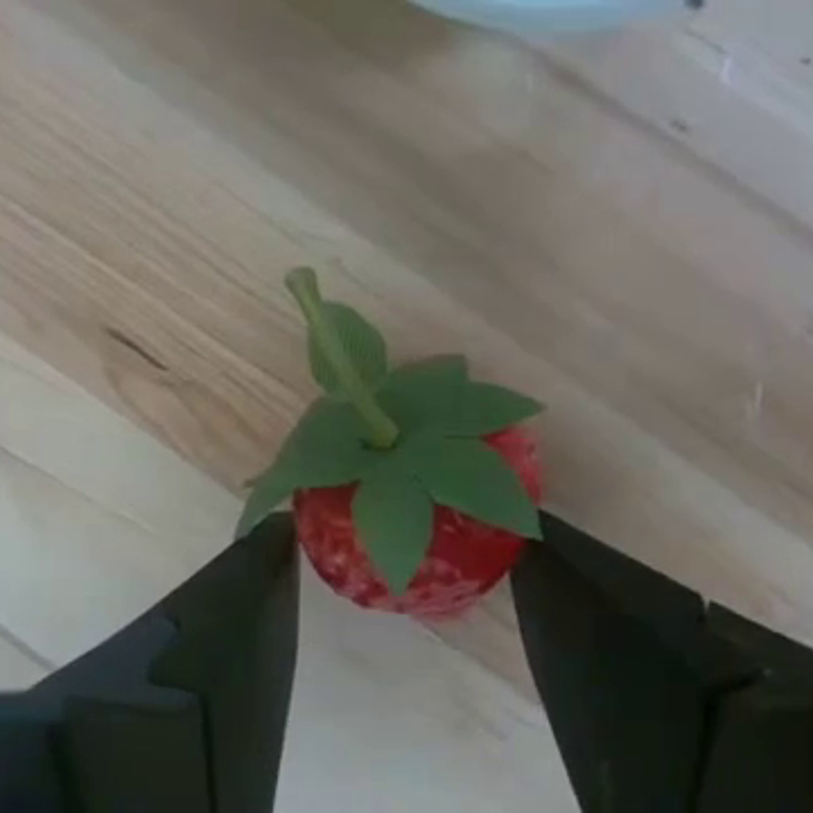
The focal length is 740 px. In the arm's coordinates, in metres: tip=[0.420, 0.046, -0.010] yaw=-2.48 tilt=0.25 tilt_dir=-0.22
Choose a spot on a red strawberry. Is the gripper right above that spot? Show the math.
Red strawberry: pixel (407, 509)
Where the gripper would land: (408, 536)
Offset right in the picture ≈ 0.001 m
Offset up in the picture ≈ 0.011 m
Picture right, in the arm's axes = (cos(yaw), sin(yaw)) = (cos(-2.48), sin(-2.48)) = (-0.789, -0.614)
Picture up, in the arm's axes = (-sin(yaw), cos(yaw)) = (0.614, -0.789)
Move = offset right × picture right + offset up × picture up = 0.001 × (-0.789, -0.614) + 0.011 × (0.614, -0.789) = (0.006, -0.009) m
Target = tip + move = (0.420, 0.046) + (0.006, -0.009) = (0.426, 0.037) m
Length of the move = √(0.006² + (-0.009)²) = 0.011 m
Lined up (within 0.02 m)? 0.011 < 0.02, so yes
